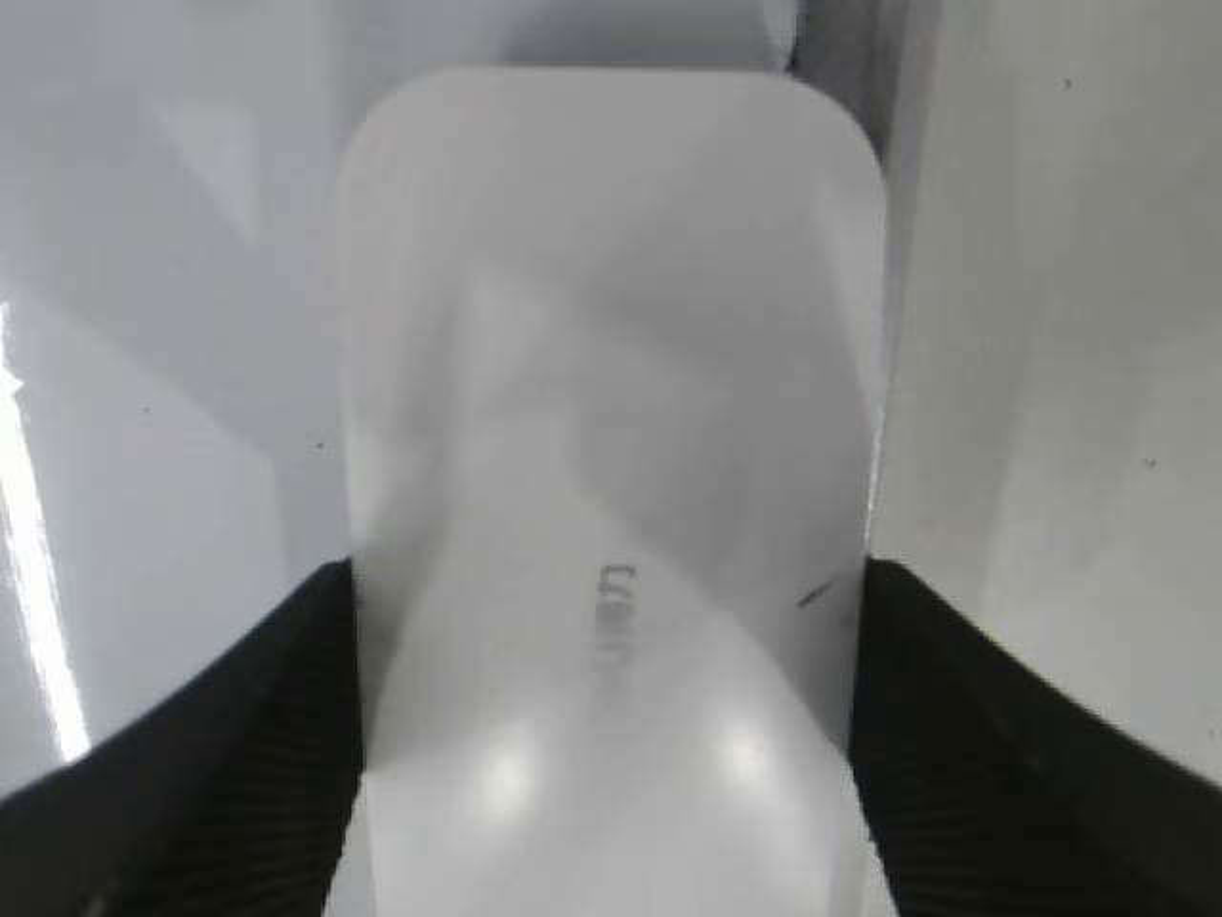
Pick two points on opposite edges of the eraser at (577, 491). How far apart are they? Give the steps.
Actual size ≈ 5.9 cm
Edges: (350, 491), (871, 491)
Size in pixels = 871 - 350 = 521 px
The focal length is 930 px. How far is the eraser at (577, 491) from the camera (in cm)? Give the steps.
Distance = focal length × actual size / size in pixels = 930 × 5.9 / 521 = 10.5 cm
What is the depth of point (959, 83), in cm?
13.2
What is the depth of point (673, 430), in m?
0.10
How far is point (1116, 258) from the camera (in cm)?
14.1
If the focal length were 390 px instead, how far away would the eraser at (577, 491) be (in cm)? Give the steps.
Distance = focal length × actual size / size in pixels = 390 × 5.9 / 521 = 4.4 cm
